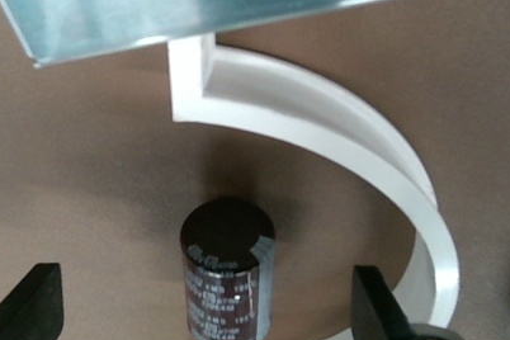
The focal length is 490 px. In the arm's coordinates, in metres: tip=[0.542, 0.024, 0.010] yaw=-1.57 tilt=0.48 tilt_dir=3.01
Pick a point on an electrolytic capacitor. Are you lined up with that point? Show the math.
Electrolytic capacitor: at (226, 277)
Where the gripper would land: (206, 291)
Offset right in the picture ≈ 0.008 m
Offset up in the picture ≈ 0.020 m
Picture right, in the arm's axes = (cos(yaw), sin(yaw)) = (cos(-1.57), sin(-1.57)) = (0.001, -1.000)
Picture up, in the arm's axes = (-sin(yaw), cos(yaw)) = (1.000, 0.001)
Move = offset right × picture right + offset up × picture up = 0.008 × (0.001, -1.000) + 0.020 × (1.000, 0.001) = (0.020, -0.008) m
Goal = tip + move = (0.542, 0.024) + (0.020, -0.008) = (0.562, 0.016) m
Distance to move = √(0.020² + (-0.008)²) = 0.022 m
Lined up (within 0.02 m)? 0.022 ≥ 0.02, so no
